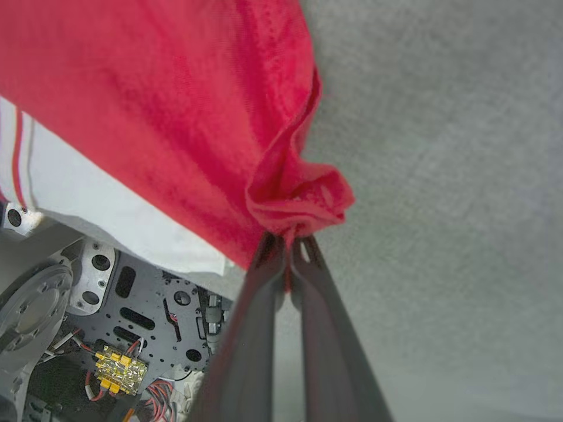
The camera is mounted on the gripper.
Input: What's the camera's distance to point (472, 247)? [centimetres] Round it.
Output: approximately 13 cm
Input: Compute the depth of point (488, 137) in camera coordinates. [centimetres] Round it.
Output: approximately 11 cm
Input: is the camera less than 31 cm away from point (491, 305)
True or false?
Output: true
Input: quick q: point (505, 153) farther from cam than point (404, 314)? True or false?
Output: false
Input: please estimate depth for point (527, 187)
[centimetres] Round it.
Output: approximately 12 cm
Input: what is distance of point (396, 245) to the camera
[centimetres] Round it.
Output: approximately 14 cm
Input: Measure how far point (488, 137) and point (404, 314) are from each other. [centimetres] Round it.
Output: approximately 10 cm
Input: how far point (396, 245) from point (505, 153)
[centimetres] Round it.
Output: approximately 6 cm
